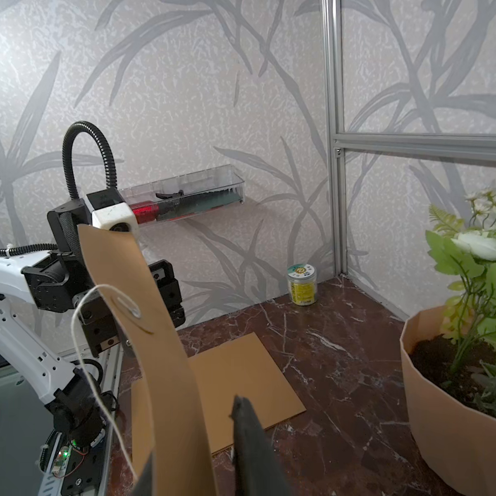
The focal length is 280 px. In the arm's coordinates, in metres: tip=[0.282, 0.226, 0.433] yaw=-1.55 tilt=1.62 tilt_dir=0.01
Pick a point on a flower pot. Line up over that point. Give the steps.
Flower pot: at (489, 457)
Spot straight below the gripper: below the picture
Gap right in the picture ≈ 0.262 m
Gap up in the picture ≈ 0.139 m
Picture right, in the arm's axes = (cos(yaw), sin(yaw)) = (cos(-1.55), sin(-1.55)) = (0.021, -1.000)
Picture up, in the arm's axes = (-sin(yaw), cos(yaw)) = (1.000, 0.021)
Move = gap right · picture right + gap up · picture up = 0.262 · (0.021, -1.000) + 0.139 · (1.000, 0.021) = (0.145, -0.259) m
Goal = tip + move = (0.282, 0.226) + (0.145, -0.259) = (0.427, -0.033) m
Distance to move = √(0.145² + (-0.259)²) = 0.297 m
Already lined up (within 0.02 m)? 0.297 ≥ 0.02, so no
